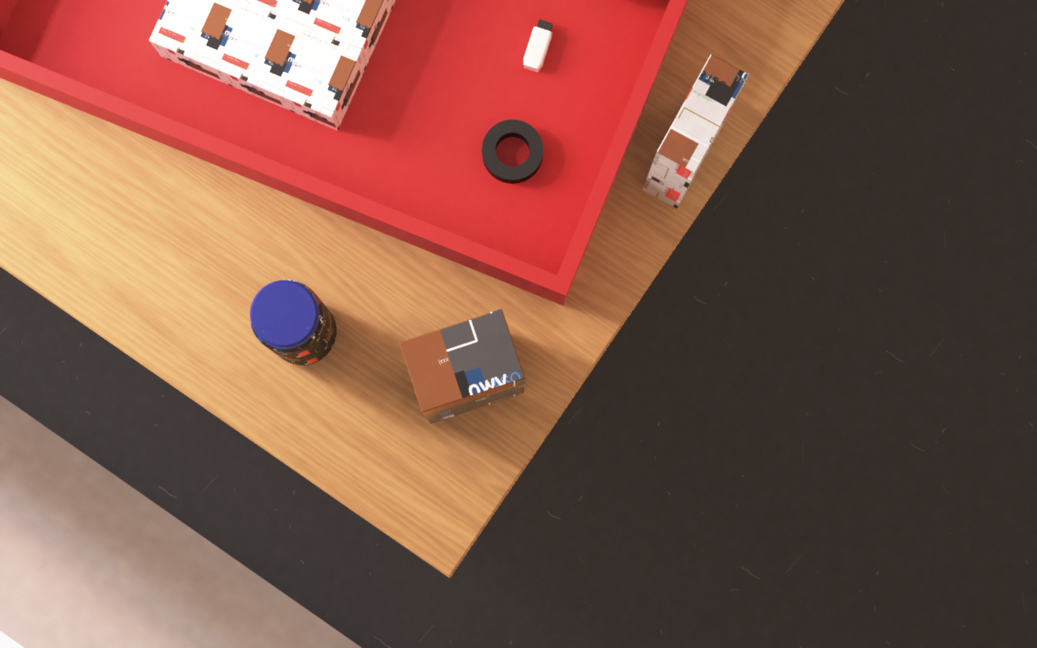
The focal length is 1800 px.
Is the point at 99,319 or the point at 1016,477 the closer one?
the point at 99,319

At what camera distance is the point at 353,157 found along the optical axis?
168.5 centimetres

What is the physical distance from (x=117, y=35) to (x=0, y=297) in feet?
2.95

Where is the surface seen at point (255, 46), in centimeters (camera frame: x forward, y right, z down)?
(163.8, -23.9, -25.2)

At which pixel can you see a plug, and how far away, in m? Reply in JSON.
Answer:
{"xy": [538, 45], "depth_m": 1.682}

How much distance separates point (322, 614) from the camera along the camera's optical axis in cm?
244.9

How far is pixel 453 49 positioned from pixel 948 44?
3.561 ft

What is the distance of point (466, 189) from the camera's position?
66.22 inches

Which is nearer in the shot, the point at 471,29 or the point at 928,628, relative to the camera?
the point at 471,29

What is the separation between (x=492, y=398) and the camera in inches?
62.97

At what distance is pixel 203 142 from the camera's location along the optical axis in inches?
63.50

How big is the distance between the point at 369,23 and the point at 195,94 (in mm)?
184

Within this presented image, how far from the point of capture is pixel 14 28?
1.70 m

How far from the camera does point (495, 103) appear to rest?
5.549 feet

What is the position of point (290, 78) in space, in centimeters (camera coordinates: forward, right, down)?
(163.5, -20.7, -22.2)

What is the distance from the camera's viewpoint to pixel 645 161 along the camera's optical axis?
168.8 centimetres

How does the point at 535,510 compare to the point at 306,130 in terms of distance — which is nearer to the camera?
the point at 306,130

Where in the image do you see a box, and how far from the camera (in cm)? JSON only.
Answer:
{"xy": [463, 366], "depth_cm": 150.3}

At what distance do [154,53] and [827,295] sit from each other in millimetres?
1135
